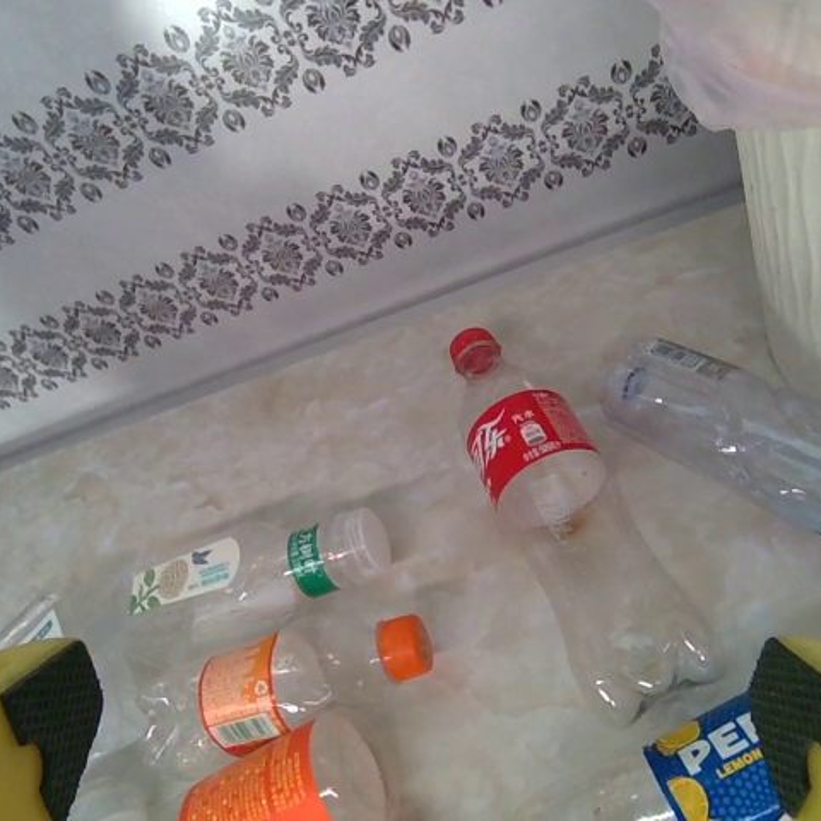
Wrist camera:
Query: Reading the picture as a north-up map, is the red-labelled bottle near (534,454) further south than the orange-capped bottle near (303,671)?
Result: no
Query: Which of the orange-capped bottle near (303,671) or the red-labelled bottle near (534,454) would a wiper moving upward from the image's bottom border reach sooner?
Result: the orange-capped bottle
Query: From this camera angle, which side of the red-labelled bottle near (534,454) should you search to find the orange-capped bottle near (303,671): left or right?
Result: left
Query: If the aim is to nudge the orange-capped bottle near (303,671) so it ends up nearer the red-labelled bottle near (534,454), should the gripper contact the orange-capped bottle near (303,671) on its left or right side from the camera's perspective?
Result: left
